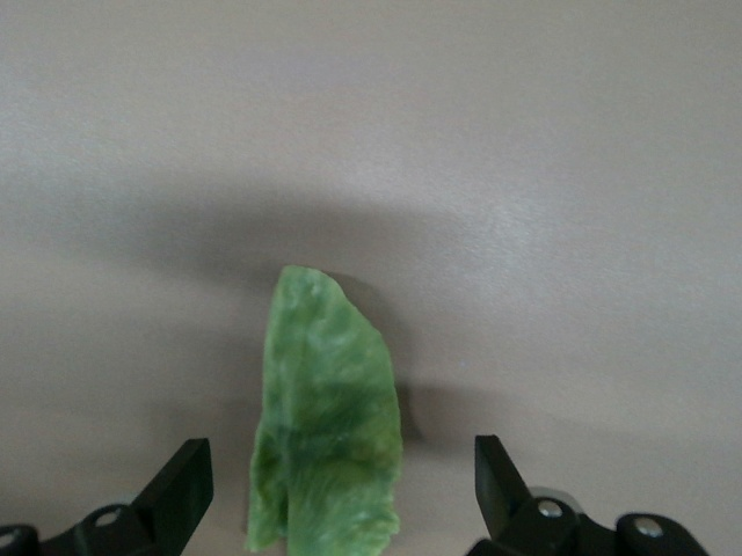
**Please tell me the depth of the green lettuce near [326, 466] as seen from the camera. No need to be exact. Reply in plain English.**
The picture puts the green lettuce at a depth of 6 inches.

